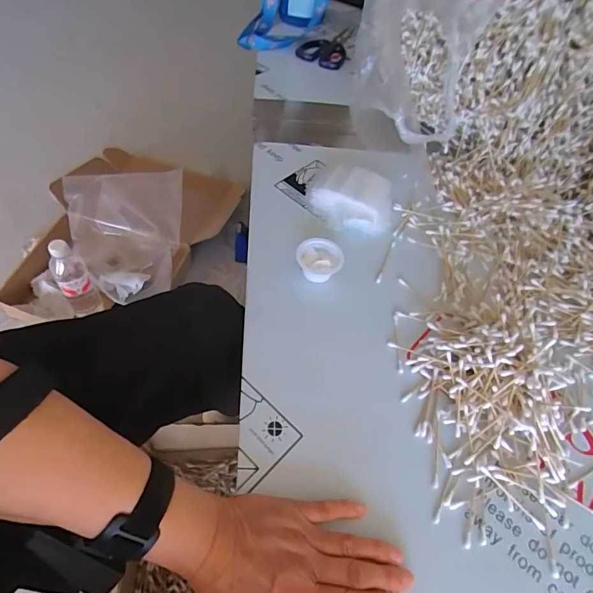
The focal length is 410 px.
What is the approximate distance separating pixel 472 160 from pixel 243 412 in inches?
19.31

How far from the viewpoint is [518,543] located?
355mm

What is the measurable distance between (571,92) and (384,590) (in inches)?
24.88

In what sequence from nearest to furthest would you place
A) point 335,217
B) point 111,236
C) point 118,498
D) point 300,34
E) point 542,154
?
point 118,498 < point 335,217 < point 542,154 < point 300,34 < point 111,236

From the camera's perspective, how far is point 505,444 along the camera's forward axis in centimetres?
39.1

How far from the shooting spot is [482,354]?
0.41m

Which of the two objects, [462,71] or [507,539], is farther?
[462,71]

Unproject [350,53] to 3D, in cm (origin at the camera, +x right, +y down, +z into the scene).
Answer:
(10.2, -46.2, 78.4)

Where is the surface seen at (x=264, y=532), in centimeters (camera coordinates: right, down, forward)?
(-2.4, 18.0, 31.5)

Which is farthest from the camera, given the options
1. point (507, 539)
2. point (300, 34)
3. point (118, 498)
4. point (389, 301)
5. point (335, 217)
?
point (300, 34)

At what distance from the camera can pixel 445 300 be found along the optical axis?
48.6 cm

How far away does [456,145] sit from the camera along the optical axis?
0.64 m

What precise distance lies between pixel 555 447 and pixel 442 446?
0.11m

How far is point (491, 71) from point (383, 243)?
0.929ft

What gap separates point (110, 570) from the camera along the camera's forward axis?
0.940 feet

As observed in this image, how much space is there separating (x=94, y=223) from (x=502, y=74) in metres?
0.88

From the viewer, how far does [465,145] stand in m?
0.64

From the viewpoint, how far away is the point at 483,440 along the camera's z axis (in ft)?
1.29

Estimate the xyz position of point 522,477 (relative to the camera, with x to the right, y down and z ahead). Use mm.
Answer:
(205, 165, 375)

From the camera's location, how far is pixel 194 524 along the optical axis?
11.45 inches

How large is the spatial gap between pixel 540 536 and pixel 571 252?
1.128 ft

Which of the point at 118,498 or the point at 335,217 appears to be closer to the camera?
the point at 118,498

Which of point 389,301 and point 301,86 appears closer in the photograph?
point 389,301
